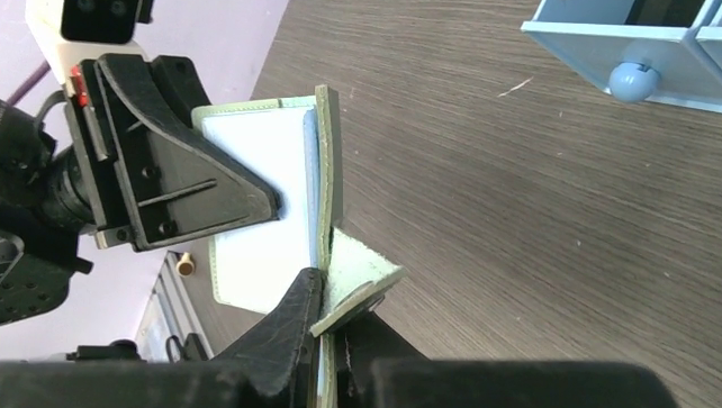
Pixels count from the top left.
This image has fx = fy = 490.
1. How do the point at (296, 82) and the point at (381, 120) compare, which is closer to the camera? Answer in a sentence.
The nearer one is the point at (381, 120).
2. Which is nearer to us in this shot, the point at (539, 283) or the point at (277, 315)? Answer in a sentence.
The point at (277, 315) is closer.
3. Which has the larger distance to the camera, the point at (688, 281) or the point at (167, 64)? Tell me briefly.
The point at (167, 64), by depth.
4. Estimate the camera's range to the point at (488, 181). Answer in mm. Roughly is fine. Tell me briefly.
Roughly 317 mm from the viewpoint.
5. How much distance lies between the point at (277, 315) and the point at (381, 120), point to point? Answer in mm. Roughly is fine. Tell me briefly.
334 mm or so.
